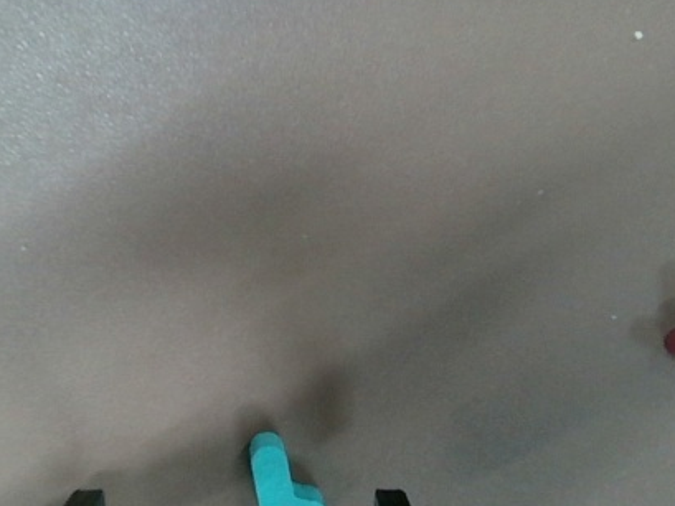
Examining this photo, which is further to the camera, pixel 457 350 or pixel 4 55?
pixel 457 350

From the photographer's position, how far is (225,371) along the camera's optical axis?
15.8cm

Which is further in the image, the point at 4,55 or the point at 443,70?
the point at 443,70

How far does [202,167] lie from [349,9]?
1.94 inches

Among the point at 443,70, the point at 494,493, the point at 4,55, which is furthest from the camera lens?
the point at 494,493

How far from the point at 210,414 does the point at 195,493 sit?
0.023 m

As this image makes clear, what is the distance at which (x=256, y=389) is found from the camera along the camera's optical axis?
0.526 ft

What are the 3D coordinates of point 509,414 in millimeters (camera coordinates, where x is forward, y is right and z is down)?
(176, 46, 44)

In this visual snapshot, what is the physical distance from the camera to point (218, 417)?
16.0 centimetres

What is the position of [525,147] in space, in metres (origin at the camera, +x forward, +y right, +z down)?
(0.163, 0.046, -0.026)

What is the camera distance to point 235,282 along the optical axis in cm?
15.4

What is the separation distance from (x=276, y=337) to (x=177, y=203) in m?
0.041

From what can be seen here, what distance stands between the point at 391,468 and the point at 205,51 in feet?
0.382

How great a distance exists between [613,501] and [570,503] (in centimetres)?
1.3

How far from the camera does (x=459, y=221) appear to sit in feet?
0.536

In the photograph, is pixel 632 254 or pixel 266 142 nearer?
pixel 266 142

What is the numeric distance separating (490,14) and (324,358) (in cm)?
9.2

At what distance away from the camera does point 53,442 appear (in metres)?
0.152

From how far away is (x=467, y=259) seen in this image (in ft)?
0.543

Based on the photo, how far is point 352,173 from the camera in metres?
0.156

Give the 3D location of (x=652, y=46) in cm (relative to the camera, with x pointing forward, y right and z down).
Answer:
(16.5, 7.7, -5.0)

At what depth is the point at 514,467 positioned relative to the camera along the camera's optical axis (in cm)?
18.0

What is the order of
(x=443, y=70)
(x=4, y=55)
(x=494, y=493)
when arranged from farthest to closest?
(x=494, y=493) > (x=443, y=70) > (x=4, y=55)
